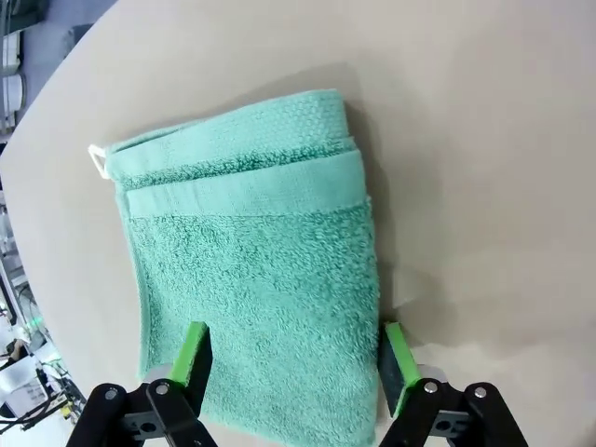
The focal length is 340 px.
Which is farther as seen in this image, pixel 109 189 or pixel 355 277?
pixel 109 189

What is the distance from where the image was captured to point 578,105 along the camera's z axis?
0.079 meters

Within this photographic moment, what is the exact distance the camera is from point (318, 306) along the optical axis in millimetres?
145

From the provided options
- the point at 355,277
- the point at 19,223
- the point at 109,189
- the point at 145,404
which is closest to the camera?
the point at 145,404

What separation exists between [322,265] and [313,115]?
0.060 metres

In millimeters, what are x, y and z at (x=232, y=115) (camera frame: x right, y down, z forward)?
(-28, -49, 135)

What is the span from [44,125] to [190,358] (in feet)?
1.132

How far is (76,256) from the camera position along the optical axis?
32.2 cm

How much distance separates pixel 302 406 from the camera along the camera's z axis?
0.541ft

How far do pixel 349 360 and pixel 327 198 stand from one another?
74 mm

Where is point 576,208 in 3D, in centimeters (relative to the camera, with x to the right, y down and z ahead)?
(9.7, -0.8, 8.9)

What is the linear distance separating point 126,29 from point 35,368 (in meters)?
1.791

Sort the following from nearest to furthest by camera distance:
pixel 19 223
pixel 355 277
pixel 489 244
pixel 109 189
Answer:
1. pixel 489 244
2. pixel 355 277
3. pixel 109 189
4. pixel 19 223

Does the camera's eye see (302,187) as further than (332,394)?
No

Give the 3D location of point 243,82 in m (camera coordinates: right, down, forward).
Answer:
(-0.026, -0.069, 0.144)

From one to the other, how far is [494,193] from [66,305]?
54.8 centimetres

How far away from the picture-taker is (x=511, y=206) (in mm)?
103

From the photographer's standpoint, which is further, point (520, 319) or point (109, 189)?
point (109, 189)

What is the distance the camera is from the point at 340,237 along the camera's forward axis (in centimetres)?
13.2

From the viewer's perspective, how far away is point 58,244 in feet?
1.165

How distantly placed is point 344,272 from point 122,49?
0.202 m

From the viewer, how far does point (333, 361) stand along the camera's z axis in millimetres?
148

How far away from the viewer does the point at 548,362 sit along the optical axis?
0.354ft
